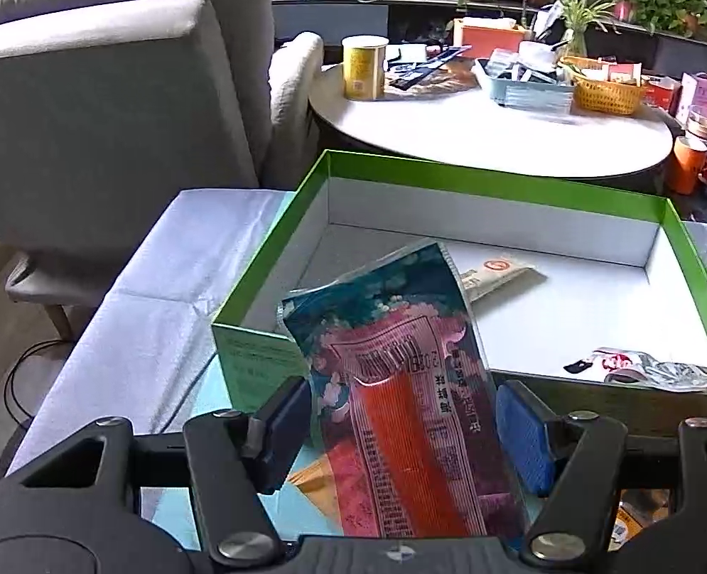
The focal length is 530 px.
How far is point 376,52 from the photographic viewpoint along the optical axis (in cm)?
93.2

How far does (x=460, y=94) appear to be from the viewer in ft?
3.34

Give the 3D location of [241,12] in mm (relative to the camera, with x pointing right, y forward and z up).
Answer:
(-144, 584, 334)

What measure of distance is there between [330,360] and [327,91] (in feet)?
3.23

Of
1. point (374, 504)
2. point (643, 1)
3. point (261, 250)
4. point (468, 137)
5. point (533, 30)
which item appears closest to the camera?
point (374, 504)

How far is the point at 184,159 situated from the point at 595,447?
2.158ft

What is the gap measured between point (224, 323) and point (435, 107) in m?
0.80

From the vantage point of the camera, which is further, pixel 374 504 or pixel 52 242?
pixel 52 242

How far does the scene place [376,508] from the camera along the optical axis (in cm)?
14.0

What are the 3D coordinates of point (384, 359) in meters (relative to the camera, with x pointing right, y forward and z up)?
(0.008, 0.141, -0.019)

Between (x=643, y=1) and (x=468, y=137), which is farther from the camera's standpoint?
(x=643, y=1)

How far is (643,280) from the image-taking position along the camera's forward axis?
1.267ft

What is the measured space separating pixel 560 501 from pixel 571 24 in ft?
4.42

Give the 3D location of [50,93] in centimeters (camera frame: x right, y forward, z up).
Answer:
(-36.3, 52.7, 22.2)

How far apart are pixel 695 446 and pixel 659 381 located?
18.1 cm

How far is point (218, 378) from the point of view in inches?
12.42

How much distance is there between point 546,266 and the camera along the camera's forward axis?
40.0 cm

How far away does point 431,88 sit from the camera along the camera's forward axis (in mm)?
1037

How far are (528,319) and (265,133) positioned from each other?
1.870 feet

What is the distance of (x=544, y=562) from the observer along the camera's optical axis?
5.8 centimetres

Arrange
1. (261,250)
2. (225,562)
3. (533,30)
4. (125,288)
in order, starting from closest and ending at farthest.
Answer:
1. (225,562)
2. (261,250)
3. (125,288)
4. (533,30)

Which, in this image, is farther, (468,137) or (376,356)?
(468,137)

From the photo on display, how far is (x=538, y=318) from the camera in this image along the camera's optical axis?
1.161ft
